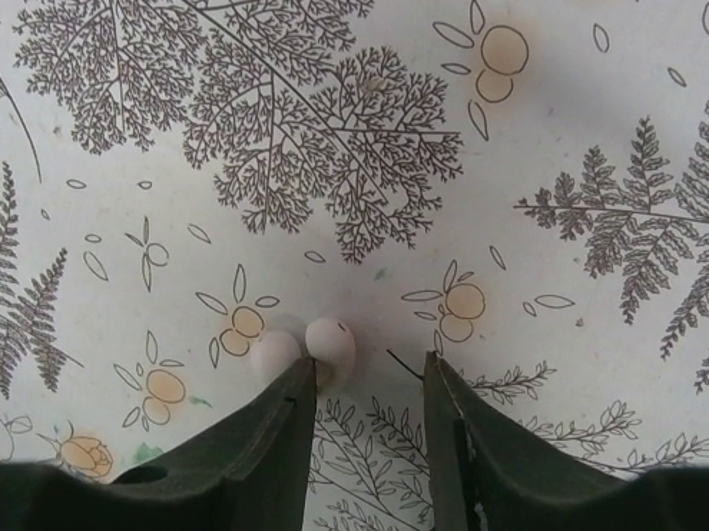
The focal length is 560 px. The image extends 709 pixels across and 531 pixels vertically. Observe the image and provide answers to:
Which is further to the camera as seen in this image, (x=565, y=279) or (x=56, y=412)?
(x=56, y=412)

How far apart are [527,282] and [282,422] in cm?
7.3

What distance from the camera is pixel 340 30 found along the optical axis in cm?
13.4

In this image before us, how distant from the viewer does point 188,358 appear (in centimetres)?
16.7

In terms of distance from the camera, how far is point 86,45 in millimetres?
149

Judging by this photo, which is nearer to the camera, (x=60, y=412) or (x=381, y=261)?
(x=381, y=261)

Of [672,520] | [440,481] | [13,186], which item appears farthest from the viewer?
[13,186]

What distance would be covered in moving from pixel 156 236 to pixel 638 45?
5.04 inches

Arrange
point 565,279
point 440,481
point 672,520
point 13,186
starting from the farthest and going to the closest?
1. point 13,186
2. point 565,279
3. point 440,481
4. point 672,520

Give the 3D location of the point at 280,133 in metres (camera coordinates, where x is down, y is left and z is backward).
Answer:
(-0.033, 0.018, -0.143)

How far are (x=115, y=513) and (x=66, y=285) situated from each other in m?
0.144

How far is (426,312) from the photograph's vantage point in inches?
5.77

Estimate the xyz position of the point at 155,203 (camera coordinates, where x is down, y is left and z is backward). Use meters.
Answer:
(-0.017, 0.054, -0.156)

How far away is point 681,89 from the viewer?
121 mm

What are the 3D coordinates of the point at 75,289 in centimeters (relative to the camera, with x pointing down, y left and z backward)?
(0.7, 8.3, -16.9)

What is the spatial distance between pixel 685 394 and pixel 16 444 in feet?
0.685

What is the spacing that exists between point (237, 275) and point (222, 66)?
5.4 centimetres

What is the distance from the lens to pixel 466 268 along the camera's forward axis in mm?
141

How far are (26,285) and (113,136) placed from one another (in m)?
0.057

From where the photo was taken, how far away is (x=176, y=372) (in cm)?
16.9

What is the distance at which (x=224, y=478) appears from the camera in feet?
0.231

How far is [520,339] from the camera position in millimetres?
143

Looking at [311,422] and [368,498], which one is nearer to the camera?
[311,422]
